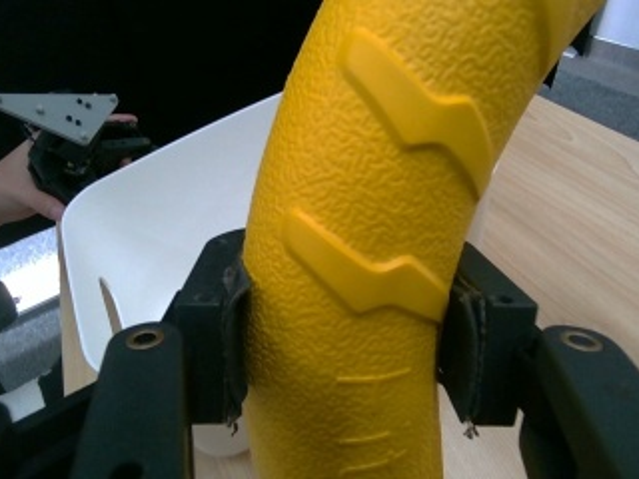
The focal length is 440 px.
The scene depth at the white bin at (x=166, y=210) is 354 mm.
The 3D distance between the white bin at (x=166, y=210) and point (x=600, y=94) comes to 1823 mm.
The additional distance from the camera to point (x=600, y=94), beyond point (x=224, y=214), is 1269 mm.
The scene depth at point (x=134, y=84) is 1200 mm.
Point (x=550, y=292) is at a depth of 357 mm.
